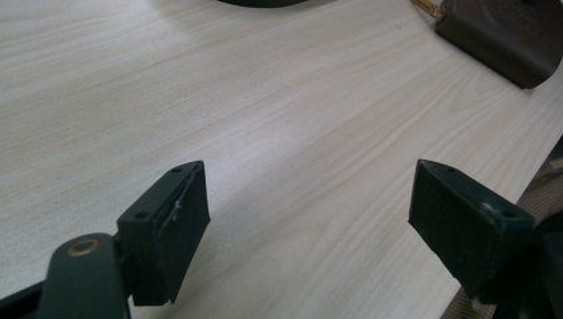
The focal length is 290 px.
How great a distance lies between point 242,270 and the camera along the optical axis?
0.125m

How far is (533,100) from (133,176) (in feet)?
1.027

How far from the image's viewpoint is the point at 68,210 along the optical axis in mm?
116

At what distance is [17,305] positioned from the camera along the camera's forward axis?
5.7 centimetres

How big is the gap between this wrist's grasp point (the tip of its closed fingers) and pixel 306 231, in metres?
0.040

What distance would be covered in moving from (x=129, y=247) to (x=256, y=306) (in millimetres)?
74

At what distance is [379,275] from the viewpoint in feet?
0.462

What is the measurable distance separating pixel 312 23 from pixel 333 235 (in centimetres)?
15.0

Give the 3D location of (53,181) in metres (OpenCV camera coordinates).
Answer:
(-0.094, 0.009, 0.118)

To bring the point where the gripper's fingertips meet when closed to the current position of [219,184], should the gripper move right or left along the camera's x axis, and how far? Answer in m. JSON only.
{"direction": "left", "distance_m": 0.040}

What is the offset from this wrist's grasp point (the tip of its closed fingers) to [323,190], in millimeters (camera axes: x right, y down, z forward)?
(12, 10, 39)

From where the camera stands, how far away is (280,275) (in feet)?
0.420

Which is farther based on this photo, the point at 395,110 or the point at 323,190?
the point at 395,110

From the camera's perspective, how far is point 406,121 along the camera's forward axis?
0.191 m

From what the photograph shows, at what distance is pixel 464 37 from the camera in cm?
24.2

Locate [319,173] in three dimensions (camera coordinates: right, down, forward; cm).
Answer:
(2.1, 0.8, 15.5)

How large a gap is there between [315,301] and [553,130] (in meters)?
0.249

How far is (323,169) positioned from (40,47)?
15.5cm

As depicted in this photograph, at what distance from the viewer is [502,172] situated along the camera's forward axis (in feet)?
0.645

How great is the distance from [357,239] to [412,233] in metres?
0.034

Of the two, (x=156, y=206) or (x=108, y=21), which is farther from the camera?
(x=108, y=21)

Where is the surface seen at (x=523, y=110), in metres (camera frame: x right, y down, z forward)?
(0.201, -0.040, 0.235)

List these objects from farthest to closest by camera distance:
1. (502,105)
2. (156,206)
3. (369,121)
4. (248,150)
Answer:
(502,105), (369,121), (248,150), (156,206)

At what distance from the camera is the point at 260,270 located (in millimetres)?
127

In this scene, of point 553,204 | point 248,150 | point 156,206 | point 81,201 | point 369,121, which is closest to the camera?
point 156,206

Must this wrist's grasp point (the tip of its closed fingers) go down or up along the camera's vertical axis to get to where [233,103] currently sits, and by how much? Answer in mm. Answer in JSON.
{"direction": "up", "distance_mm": 38}

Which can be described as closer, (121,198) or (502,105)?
(121,198)
